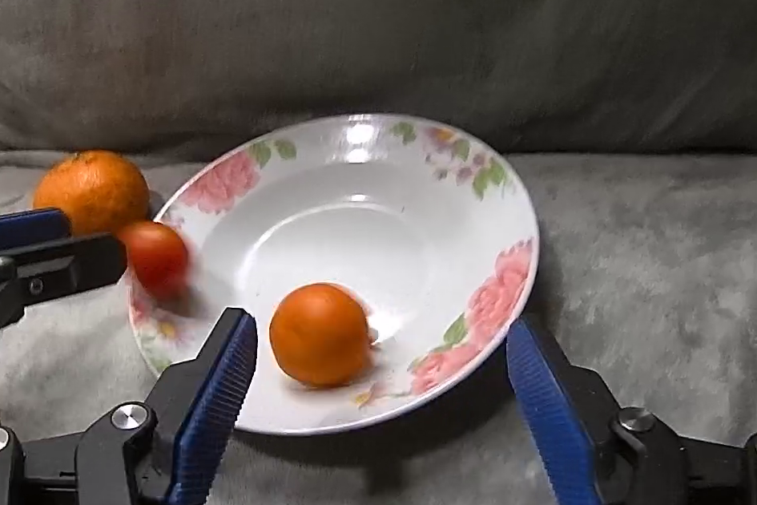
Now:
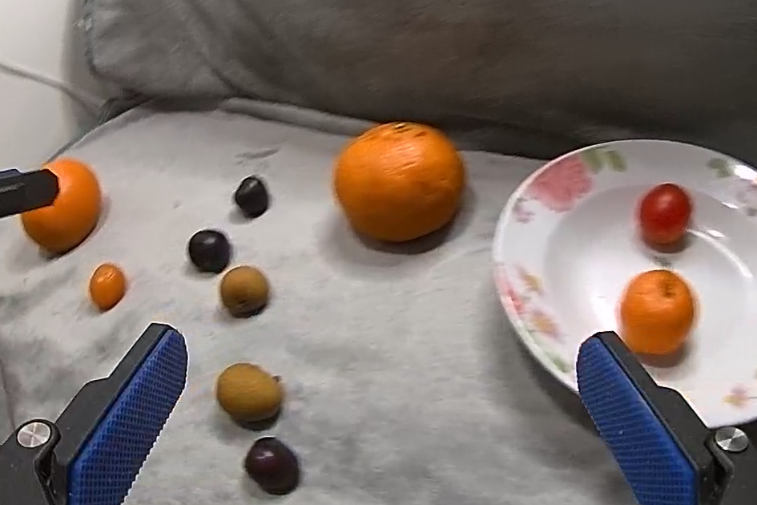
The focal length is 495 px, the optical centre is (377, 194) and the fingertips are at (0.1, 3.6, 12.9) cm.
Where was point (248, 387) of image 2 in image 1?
out of view
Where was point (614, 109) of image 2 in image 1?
[287, 95]
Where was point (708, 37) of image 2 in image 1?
out of view
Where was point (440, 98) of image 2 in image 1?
[133, 120]
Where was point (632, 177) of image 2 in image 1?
[302, 162]
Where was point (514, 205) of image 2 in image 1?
[164, 214]
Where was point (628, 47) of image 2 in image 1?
[274, 30]
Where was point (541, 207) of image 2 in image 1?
[196, 211]
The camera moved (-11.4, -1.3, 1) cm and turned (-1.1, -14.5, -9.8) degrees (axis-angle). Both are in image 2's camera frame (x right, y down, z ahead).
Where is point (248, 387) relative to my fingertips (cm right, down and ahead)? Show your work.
Same point in image 1: out of view, so can't triangulate
Depth ~ 19.5 cm
Right of the camera ~ -5.5 cm
Down from the camera ~ 8.3 cm
Offset = (right, down, depth) - fingertips = (-5.5, 8.3, 19.5) - (0.1, 3.6, 12.9) = (-5.6, 4.7, 6.6) cm
Between the fingers? no
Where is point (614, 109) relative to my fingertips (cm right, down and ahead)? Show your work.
Same point in image 1: (287, 95)
Lens distortion: too large to triangulate
Depth ~ 27.0 cm
Right of the camera ~ 14.2 cm
Down from the camera ~ -5.1 cm
Offset = (right, down, depth) - fingertips = (14.2, -5.1, 27.0) - (0.1, 3.6, 12.9) = (14.1, -8.7, 14.1) cm
Between the fingers? no
